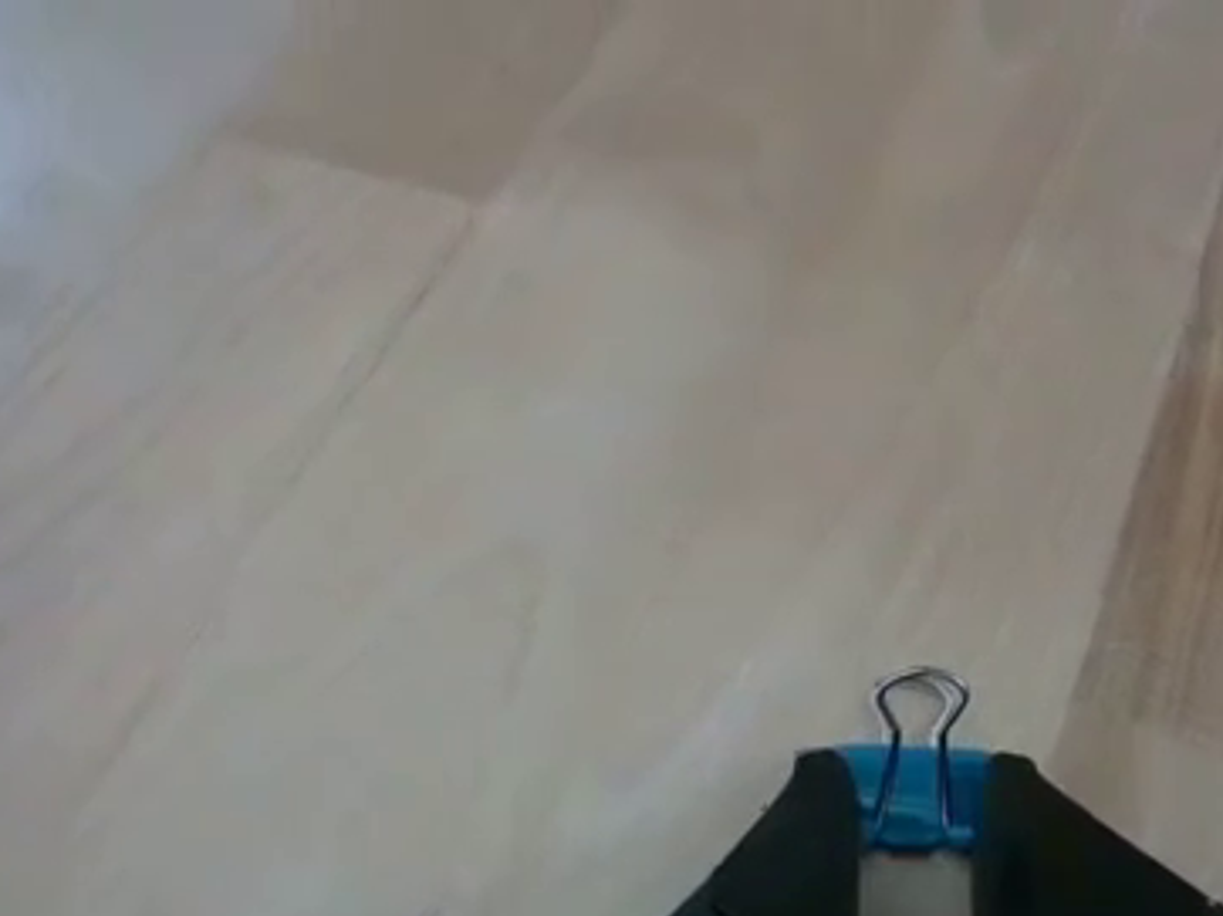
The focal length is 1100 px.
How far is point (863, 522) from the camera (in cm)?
12.4
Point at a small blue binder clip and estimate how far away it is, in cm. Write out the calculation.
Location: (920, 782)
Opposite edges: (891, 677), (942, 849)
Apparent size = sqrt((942 - 891)^2 + (849 - 677)^2) = 179 px
Physical size ≈ 1.9 cm
Depth = focal length * physical size / apparent size = 1100 * 1.9 / 179 = 11.7 cm
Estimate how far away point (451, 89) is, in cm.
15.5
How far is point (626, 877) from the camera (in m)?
0.109
